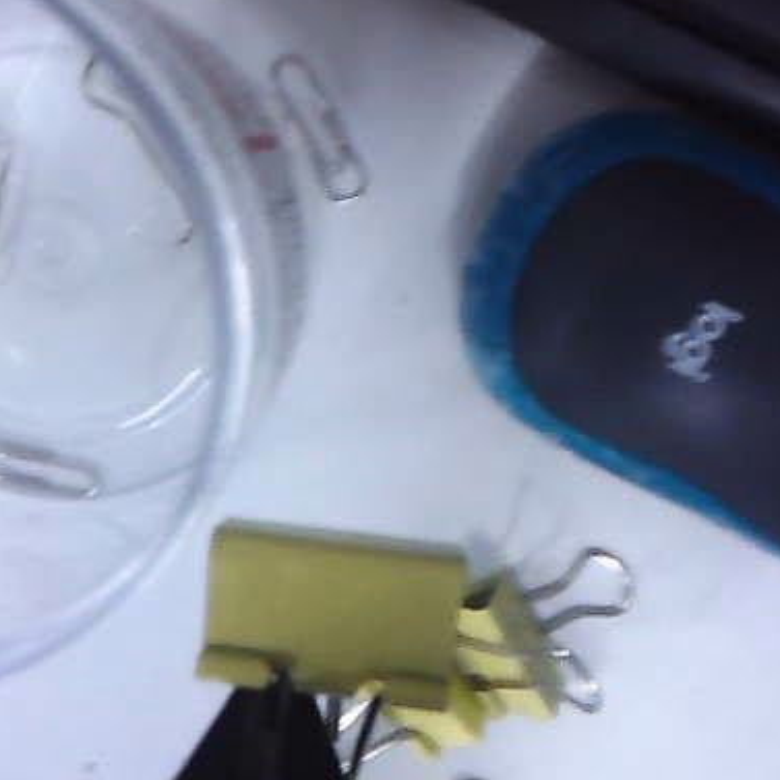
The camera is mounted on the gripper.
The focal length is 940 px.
**How far off is the yellow clip at <342, 609> from whoever took this picture in millimetres?**
Somewhere near 93 millimeters.

**Tell me the width of the yellow clip at <342, 609> in the real world. (Unit: millimetres)**
Around 15 millimeters, I'd say.

**How far does the yellow clip at <342, 609> extend at its longest in millimetres?**
Roughly 25 millimeters.

